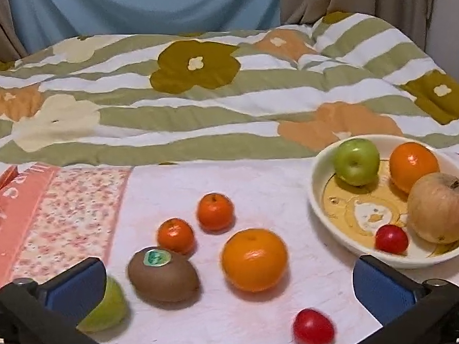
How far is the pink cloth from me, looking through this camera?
about 45.2 centimetres
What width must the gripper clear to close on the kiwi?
about 6.0 centimetres
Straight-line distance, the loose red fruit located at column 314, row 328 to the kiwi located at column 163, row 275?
about 13.1 centimetres
